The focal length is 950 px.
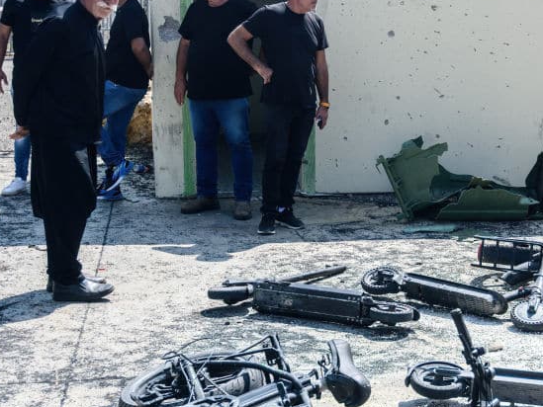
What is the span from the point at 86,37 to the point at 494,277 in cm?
305

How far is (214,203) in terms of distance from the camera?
27.2 ft

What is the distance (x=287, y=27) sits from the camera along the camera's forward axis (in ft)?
24.6

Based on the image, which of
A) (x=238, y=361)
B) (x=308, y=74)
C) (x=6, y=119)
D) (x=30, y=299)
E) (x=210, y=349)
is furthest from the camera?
(x=6, y=119)

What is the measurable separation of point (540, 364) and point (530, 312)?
0.54m

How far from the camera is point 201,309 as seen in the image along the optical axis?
576 cm

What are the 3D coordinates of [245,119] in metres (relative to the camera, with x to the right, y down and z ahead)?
(-0.21, -0.70, 7.94)

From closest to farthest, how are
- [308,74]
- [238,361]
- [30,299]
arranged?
[238,361]
[30,299]
[308,74]

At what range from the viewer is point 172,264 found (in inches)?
265

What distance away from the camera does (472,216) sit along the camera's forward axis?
7839mm

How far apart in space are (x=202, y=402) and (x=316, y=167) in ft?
17.2

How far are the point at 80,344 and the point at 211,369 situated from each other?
3.72 feet

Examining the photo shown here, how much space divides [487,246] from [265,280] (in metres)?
1.70

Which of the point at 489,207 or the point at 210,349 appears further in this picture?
the point at 489,207

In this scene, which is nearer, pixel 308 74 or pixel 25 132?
pixel 25 132

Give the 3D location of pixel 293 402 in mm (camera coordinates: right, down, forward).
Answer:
(90, 822, 3898)

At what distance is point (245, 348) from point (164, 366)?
426 mm

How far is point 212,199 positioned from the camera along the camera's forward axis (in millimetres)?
8260

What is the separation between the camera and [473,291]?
5.59 m

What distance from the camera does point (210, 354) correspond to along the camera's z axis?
14.2ft

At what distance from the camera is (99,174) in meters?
9.42

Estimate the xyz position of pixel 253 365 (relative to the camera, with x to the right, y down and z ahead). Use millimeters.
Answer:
(-76, 699, 4108)
